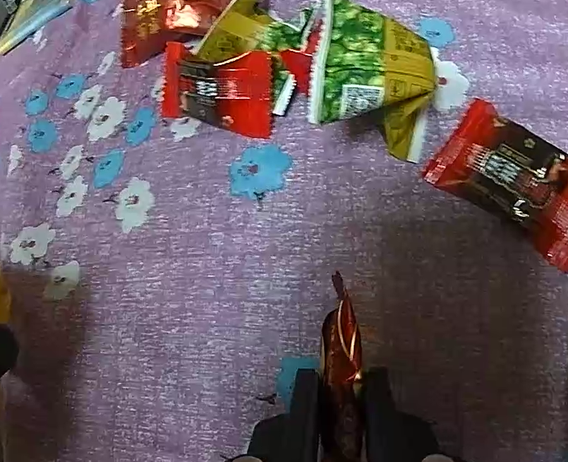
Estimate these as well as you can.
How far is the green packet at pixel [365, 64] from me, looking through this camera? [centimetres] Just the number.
13.1

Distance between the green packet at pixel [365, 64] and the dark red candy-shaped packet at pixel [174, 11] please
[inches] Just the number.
5.1

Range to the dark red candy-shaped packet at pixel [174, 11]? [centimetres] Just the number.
20.6

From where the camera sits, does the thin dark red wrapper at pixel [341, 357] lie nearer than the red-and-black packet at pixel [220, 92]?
yes

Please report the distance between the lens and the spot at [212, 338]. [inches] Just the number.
6.3

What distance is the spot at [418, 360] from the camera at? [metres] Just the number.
0.130

